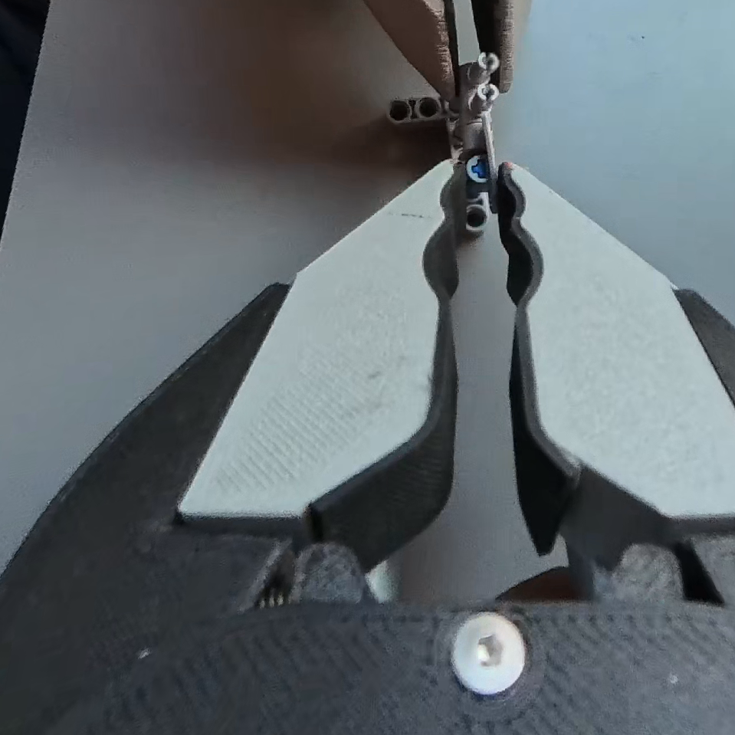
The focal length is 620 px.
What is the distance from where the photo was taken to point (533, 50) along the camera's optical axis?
0.160 m

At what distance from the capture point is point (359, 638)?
0.190 ft

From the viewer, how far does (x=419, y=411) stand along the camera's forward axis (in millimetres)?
78

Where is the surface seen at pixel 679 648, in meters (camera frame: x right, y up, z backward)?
(0.026, -0.022, -0.052)

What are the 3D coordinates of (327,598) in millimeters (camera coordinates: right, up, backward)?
(-2, -20, -64)

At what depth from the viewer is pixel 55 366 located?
175mm

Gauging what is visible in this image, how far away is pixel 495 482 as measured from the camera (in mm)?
160

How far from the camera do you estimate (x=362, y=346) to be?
0.288 ft

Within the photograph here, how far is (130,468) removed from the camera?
7.9 cm

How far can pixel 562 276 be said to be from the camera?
93 millimetres

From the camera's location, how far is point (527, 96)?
0.525ft
